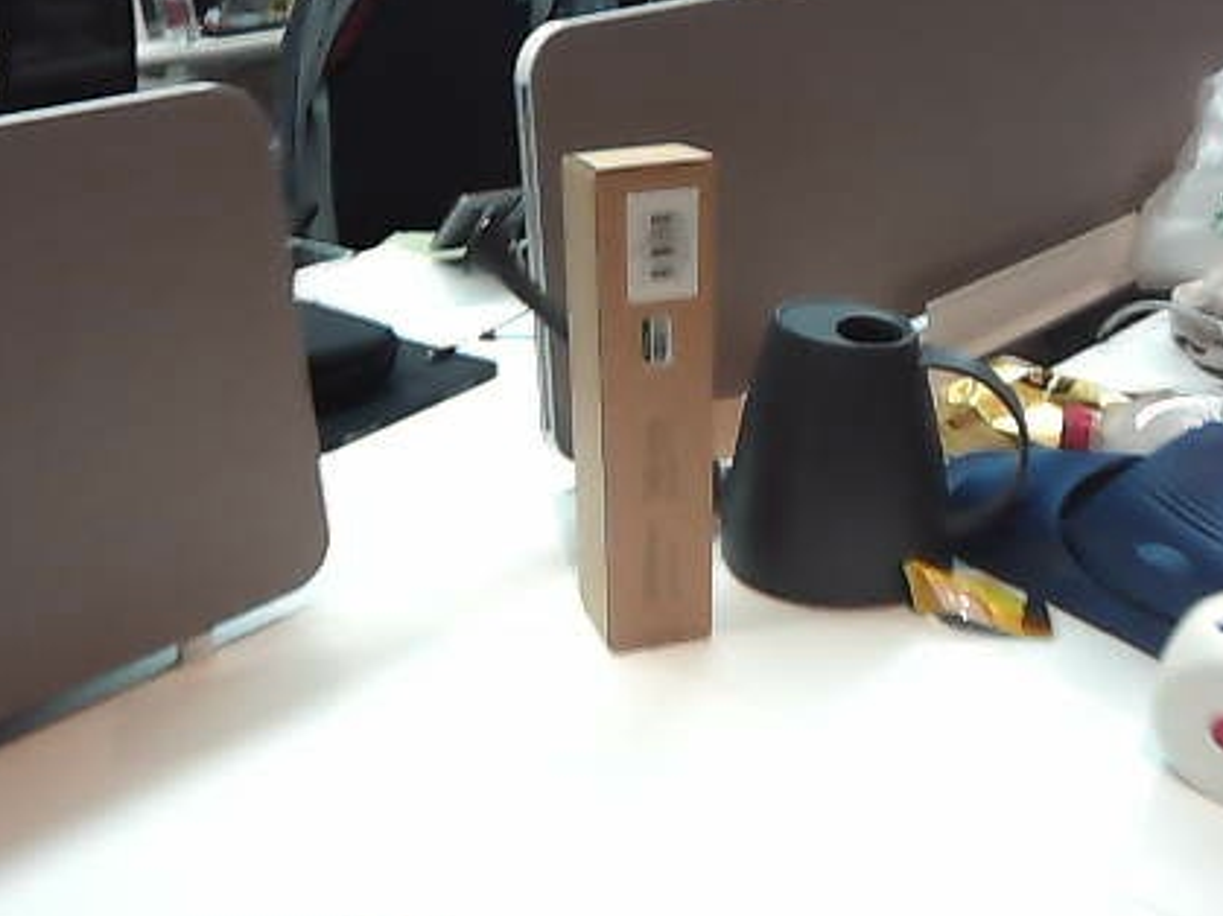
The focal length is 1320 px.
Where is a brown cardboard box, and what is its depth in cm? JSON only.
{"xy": [640, 202], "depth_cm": 68.9}
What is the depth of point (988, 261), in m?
1.230
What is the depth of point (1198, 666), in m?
0.626
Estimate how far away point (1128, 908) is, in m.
0.582
